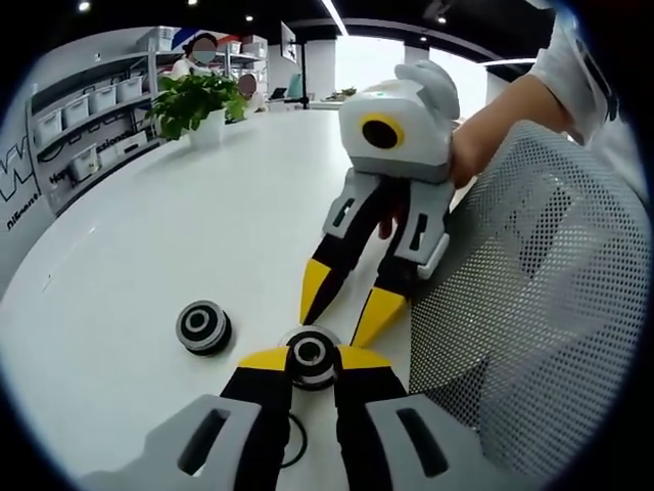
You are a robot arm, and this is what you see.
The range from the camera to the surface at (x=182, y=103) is 46 centimetres.
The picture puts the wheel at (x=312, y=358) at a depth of 12 centimetres.
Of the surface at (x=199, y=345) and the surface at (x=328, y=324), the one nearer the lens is the surface at (x=199, y=345).
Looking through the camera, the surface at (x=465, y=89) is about 318 centimetres away.
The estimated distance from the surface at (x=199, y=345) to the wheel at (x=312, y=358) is 8 centimetres.
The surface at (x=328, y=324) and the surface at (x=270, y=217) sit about 16 centimetres from each other.
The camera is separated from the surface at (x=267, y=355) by 9 centimetres.
